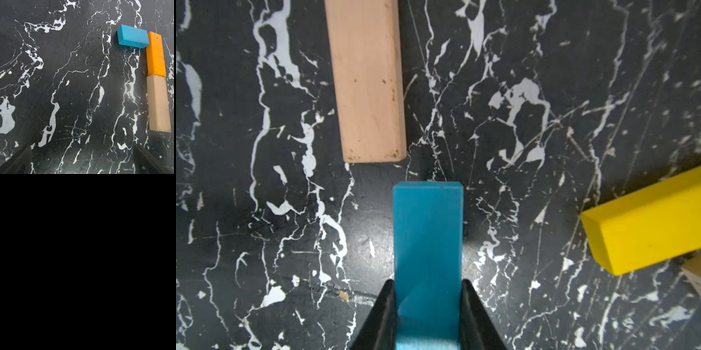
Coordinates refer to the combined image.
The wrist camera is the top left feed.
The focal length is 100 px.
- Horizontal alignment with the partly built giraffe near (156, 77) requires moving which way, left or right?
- right
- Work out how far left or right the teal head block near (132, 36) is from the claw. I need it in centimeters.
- right by 9.2 centimetres
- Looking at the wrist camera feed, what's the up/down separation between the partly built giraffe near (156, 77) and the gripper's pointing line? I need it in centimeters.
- up by 2.4 centimetres
